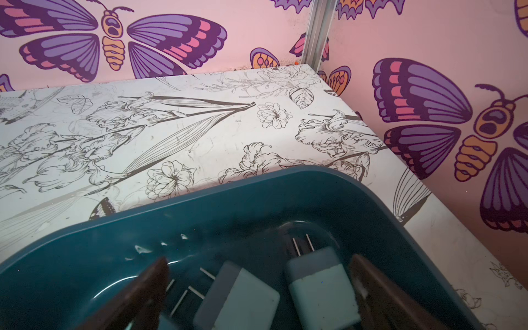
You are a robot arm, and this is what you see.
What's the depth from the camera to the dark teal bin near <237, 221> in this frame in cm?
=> 16.3 cm.
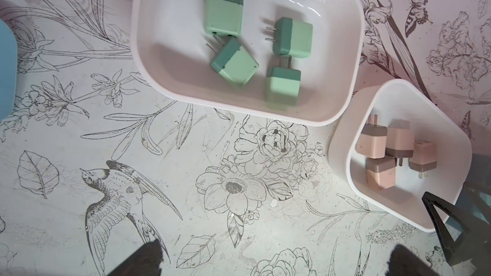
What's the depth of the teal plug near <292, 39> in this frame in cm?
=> 29.5 cm.
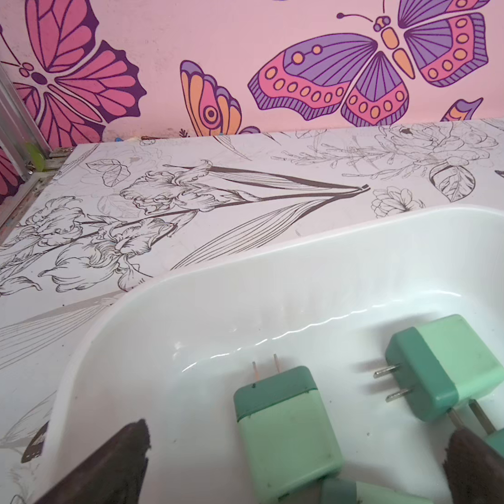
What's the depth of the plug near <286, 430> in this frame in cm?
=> 14.1 cm.
